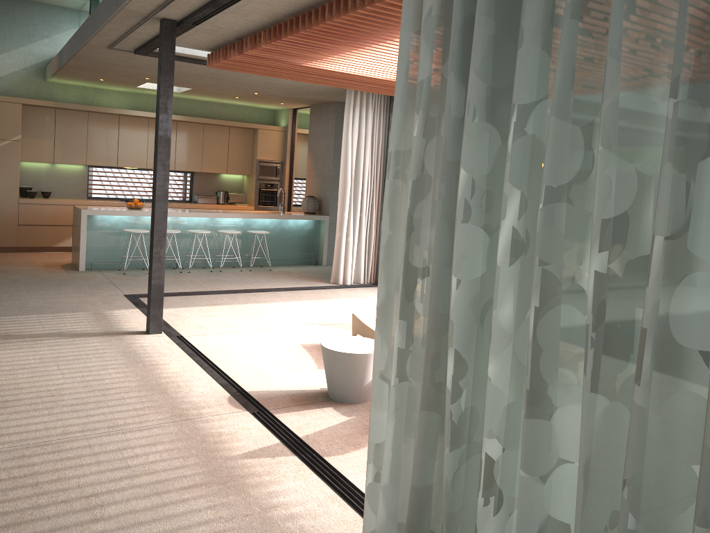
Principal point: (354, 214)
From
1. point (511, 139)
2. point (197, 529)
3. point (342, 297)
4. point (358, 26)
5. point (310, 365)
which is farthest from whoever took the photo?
point (342, 297)

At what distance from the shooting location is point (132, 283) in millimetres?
8243

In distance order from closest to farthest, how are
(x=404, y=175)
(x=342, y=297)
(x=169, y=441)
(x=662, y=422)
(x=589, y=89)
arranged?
1. (x=662, y=422)
2. (x=589, y=89)
3. (x=404, y=175)
4. (x=169, y=441)
5. (x=342, y=297)

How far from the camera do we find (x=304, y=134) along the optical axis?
13155mm

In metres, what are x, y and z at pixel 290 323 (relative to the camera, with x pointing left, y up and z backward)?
(0.71, -1.18, -6.69)

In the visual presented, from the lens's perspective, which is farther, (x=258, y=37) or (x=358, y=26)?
(x=258, y=37)

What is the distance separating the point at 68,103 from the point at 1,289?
481 cm

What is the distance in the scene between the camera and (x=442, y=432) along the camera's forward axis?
1.99 metres

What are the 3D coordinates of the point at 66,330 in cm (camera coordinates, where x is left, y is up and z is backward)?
(272, -108, -577)

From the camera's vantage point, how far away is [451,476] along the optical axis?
73.1 inches

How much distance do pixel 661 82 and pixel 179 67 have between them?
777 cm

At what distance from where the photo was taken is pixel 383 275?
7.28 ft

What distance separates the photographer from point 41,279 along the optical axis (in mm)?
8125

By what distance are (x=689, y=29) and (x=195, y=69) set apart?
7820 mm

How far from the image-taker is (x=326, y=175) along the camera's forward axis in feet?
36.7

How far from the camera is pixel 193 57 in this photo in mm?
7559

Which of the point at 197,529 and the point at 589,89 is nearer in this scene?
the point at 589,89

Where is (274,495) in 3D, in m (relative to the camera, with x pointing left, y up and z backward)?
(0.40, -1.39, -3.04)

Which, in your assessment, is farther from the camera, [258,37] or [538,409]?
[258,37]

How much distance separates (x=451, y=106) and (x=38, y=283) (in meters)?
7.44

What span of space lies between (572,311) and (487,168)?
47cm

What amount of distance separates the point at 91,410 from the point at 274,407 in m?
1.18

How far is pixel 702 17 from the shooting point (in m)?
1.29
